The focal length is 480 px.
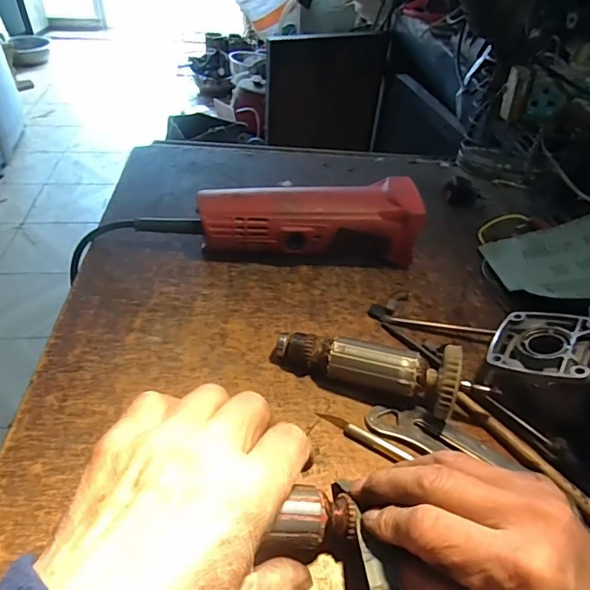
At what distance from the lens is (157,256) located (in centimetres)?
43.5

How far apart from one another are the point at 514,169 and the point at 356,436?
1.554 feet

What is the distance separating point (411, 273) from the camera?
18.05 inches

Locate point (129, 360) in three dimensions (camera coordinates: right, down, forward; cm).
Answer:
(-12.0, 4.8, 34.8)

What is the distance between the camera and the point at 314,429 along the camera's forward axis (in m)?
0.33

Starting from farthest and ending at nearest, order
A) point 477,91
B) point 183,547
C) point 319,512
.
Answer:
point 477,91, point 319,512, point 183,547

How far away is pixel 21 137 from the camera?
230.3 cm

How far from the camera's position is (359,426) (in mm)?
327

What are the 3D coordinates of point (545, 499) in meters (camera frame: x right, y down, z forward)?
(0.111, 0.090, 0.212)

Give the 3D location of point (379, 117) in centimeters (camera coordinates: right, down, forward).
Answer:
(27.7, -58.6, 158.4)

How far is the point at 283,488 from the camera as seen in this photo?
0.20 meters

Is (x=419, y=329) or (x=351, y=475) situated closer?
(x=351, y=475)

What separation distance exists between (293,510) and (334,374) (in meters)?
0.11

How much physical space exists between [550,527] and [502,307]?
25.8 centimetres

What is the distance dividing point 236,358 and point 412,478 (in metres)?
0.17

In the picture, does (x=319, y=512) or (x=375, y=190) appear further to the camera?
(x=375, y=190)

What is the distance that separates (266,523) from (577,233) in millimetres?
440

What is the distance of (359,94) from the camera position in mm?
1524

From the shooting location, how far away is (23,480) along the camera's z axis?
0.915ft

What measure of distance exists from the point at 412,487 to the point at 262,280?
236 millimetres

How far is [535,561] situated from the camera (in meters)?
0.19

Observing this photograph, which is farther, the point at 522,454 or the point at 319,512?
the point at 522,454

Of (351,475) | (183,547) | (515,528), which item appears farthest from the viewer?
(351,475)
